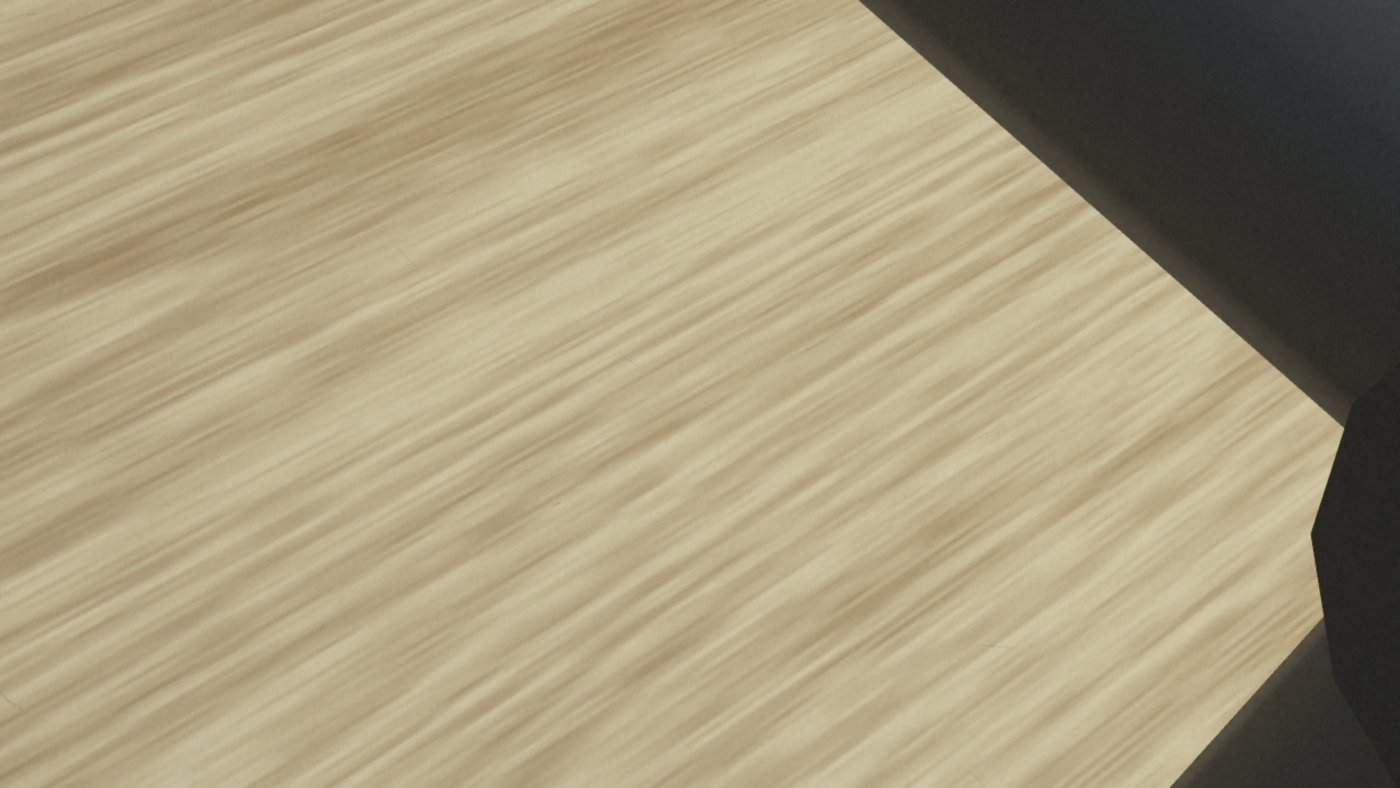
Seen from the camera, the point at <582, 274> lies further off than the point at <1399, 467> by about 50 cm.
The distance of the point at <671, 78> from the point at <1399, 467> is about 58 cm.
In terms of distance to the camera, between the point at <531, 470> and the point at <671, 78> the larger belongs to the point at <671, 78>.
